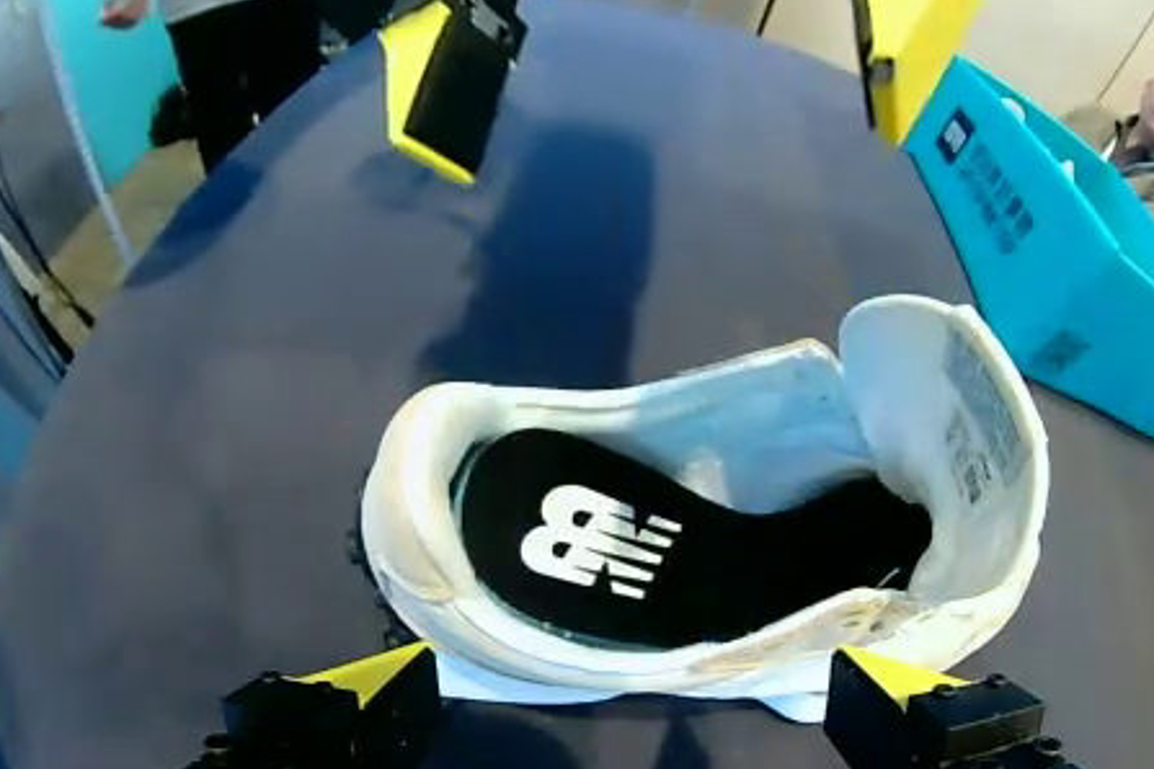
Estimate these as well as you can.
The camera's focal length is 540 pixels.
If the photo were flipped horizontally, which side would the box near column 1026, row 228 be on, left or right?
left
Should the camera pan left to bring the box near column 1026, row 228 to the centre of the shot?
no
